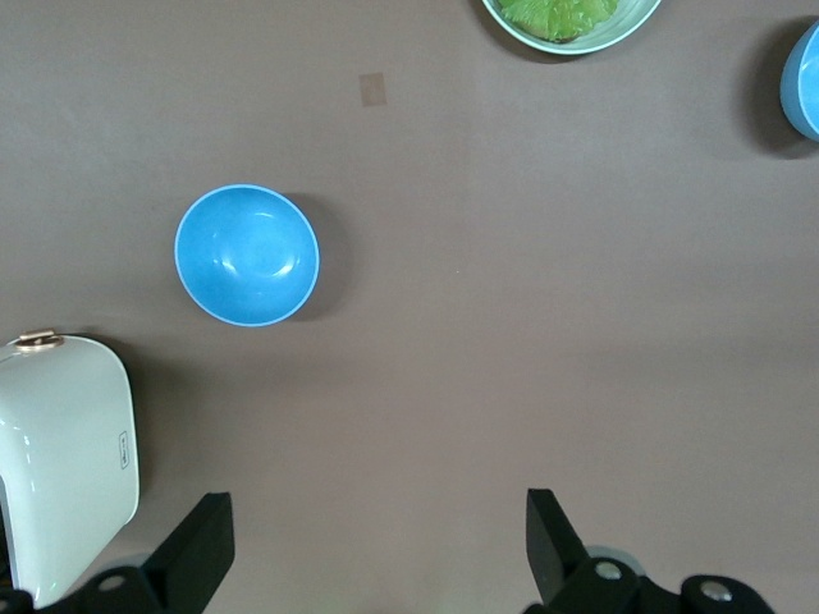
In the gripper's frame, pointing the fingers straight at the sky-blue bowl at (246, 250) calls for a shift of 16.2 centimeters left and 9.6 centimeters up.
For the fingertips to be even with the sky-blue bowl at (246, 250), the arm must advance 35.3 centimeters.
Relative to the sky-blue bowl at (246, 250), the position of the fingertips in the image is lower.
